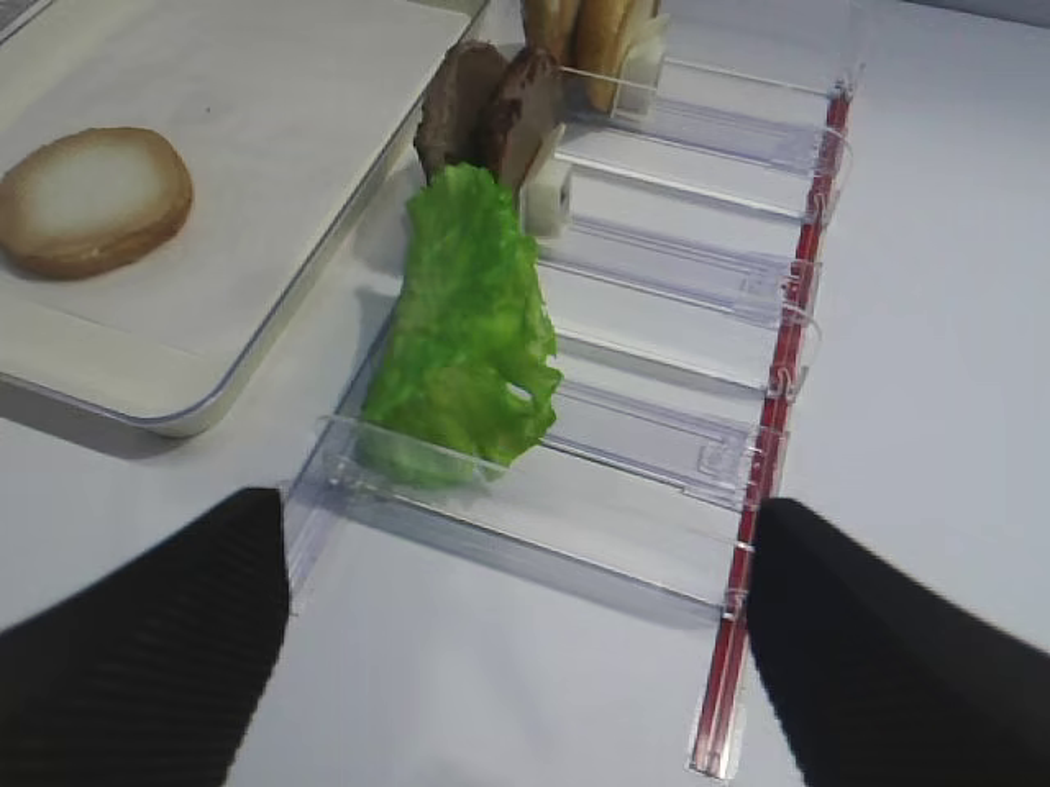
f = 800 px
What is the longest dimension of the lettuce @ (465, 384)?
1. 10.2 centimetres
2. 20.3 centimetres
1
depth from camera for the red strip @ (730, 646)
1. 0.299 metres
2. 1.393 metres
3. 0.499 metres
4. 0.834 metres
1
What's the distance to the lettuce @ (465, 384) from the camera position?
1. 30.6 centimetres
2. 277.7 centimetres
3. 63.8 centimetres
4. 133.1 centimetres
1
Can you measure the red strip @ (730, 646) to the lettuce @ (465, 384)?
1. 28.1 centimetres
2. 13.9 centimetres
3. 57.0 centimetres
2
